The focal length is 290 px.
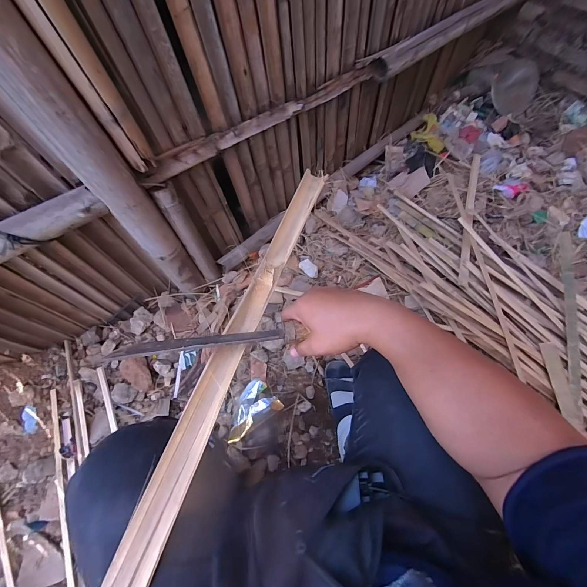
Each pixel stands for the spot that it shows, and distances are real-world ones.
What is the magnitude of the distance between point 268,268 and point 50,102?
0.352m

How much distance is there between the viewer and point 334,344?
0.330 meters

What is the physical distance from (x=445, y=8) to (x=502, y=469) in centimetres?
115.4

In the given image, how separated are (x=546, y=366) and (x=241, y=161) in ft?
2.822

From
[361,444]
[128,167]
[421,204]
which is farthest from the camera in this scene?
[421,204]

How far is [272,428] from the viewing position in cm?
73.0

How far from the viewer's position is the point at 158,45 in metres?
0.461

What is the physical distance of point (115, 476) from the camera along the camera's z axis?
1.113ft

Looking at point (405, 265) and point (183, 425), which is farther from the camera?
point (405, 265)

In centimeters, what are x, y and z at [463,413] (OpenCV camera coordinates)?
(16.0, 11.3, 27.5)

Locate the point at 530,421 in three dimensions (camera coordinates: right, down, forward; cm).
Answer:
(21.7, 11.7, 26.9)

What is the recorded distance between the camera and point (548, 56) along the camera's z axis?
1.065 m

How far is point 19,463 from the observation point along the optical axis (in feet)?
2.094

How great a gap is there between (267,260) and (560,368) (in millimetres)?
737

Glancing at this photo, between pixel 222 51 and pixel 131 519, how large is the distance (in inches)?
28.00

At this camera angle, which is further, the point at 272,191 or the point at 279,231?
the point at 272,191

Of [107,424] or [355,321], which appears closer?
[355,321]

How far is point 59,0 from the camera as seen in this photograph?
34.1 cm

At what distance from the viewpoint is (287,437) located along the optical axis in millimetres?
719

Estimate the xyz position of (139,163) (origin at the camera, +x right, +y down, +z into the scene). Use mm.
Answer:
(-267, -226, 509)

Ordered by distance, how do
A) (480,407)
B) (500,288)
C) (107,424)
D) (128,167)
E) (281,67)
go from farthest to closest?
(500,288) > (107,424) > (281,67) > (128,167) > (480,407)

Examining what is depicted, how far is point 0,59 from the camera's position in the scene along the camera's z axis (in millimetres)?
332

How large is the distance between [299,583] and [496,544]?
200 millimetres
